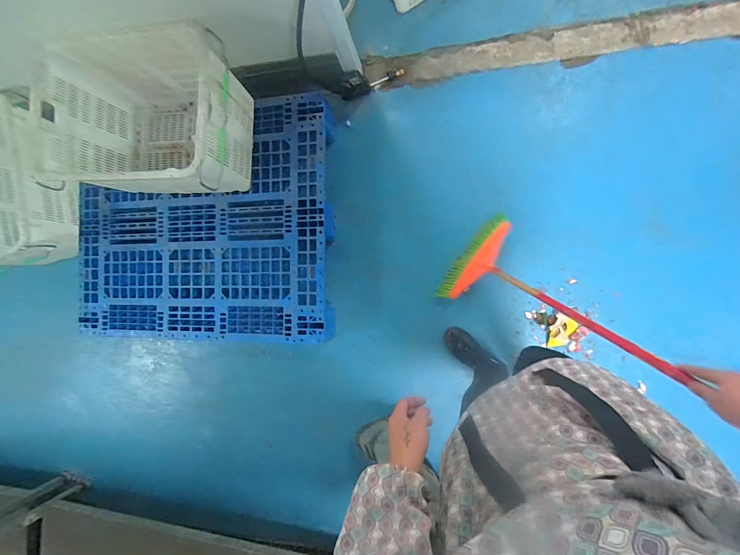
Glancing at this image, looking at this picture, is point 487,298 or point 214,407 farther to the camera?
point 214,407

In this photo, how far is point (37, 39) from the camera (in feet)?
3.542

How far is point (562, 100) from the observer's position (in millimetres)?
1290

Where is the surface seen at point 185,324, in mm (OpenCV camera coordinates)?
(-762, 192, 1370)

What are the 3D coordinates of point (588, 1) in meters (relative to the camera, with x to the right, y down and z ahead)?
(0.787, -0.992, 1.198)

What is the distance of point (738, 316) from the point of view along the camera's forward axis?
1.132 m

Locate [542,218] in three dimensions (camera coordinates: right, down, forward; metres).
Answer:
(0.652, -0.223, 1.260)

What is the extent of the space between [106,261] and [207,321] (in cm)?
54.2

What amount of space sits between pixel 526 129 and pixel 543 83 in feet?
0.600

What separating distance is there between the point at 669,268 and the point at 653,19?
90.9cm

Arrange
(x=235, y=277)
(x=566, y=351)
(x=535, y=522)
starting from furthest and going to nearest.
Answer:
(x=235, y=277) → (x=566, y=351) → (x=535, y=522)

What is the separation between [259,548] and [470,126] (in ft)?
6.569

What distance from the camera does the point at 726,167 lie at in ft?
3.727

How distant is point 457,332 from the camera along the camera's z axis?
128.2 cm

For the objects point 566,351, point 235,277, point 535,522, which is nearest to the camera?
point 535,522

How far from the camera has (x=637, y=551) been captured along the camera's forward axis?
183 mm

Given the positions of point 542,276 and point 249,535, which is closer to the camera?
point 542,276

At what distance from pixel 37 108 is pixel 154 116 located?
1.220 feet

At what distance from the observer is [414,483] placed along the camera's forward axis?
44.0cm

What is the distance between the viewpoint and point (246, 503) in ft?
4.828

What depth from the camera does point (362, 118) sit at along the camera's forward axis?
4.616ft

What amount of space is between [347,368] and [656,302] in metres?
1.197

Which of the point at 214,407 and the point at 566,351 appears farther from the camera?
the point at 214,407
